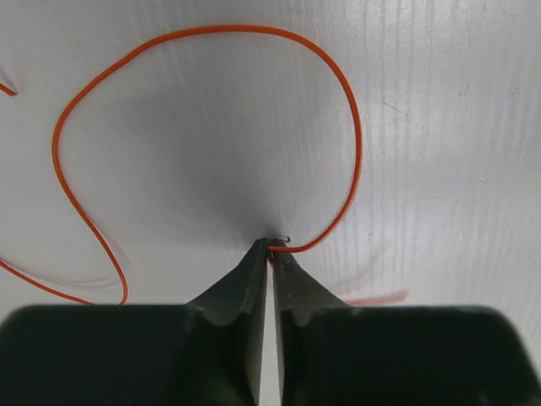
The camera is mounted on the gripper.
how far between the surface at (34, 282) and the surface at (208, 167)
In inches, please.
4.8
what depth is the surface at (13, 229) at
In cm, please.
15.2
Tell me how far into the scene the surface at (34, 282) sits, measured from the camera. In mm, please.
171
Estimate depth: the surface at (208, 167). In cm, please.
12.9
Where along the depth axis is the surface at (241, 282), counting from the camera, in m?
0.094
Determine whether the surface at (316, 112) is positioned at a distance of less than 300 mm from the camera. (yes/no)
yes
